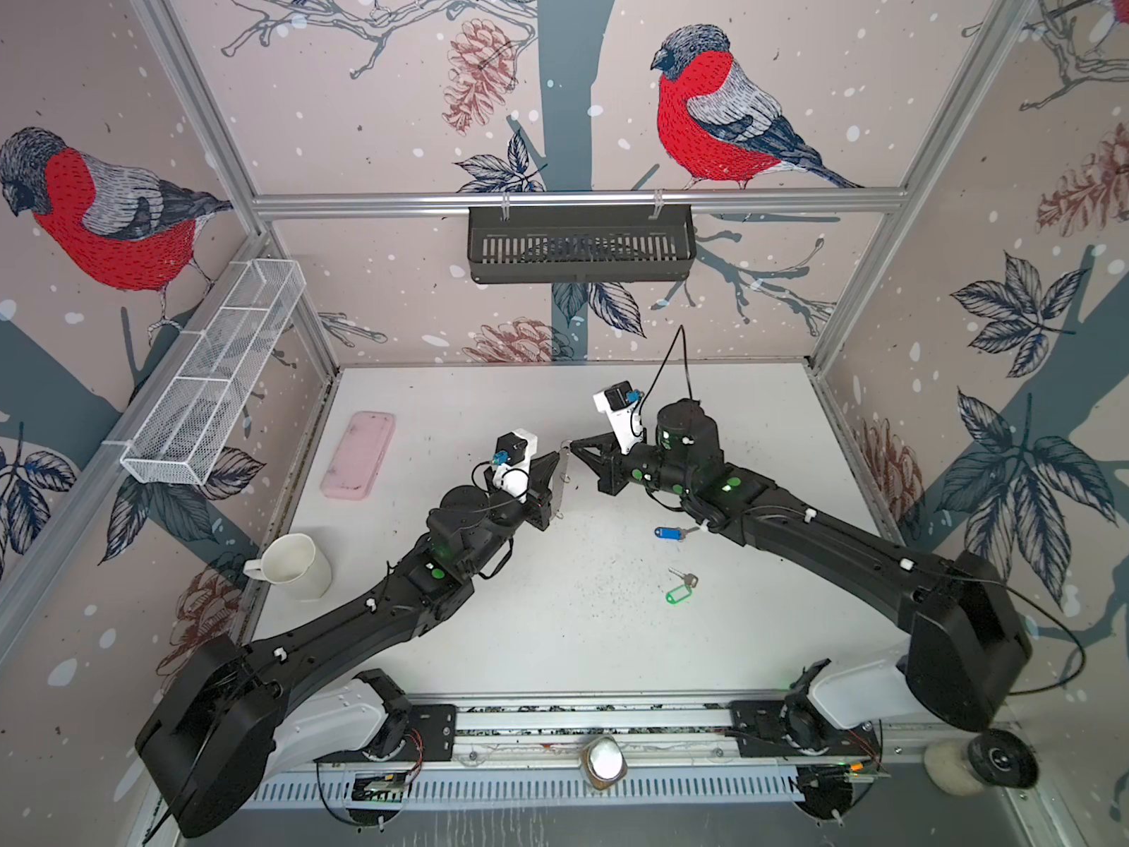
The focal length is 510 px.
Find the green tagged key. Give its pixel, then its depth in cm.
(679, 593), 88.3 cm
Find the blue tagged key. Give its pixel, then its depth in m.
(676, 534), 0.952 m
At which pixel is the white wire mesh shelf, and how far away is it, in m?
(238, 331), 0.879 m
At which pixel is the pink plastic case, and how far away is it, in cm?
(352, 473), 103.0 cm
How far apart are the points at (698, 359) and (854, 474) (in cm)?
43.4
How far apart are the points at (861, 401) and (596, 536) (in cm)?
66.3
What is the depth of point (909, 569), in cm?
46.2
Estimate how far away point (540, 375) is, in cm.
128.5
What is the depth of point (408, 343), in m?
1.258
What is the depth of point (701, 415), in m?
0.621
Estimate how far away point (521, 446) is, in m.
0.634
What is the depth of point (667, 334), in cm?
124.4
